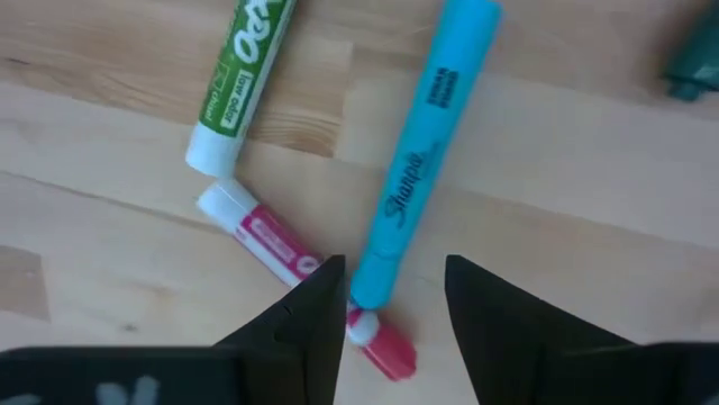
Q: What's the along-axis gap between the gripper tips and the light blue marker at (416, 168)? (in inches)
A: 0.7 inches
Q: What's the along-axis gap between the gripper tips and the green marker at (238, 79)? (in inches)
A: 1.2 inches
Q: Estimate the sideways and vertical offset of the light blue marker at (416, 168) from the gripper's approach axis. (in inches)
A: 0.3 inches to the right; 1.0 inches up
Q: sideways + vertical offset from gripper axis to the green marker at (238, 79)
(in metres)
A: 0.050 metres to the left; 0.052 metres up
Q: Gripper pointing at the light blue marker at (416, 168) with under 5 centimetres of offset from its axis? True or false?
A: true
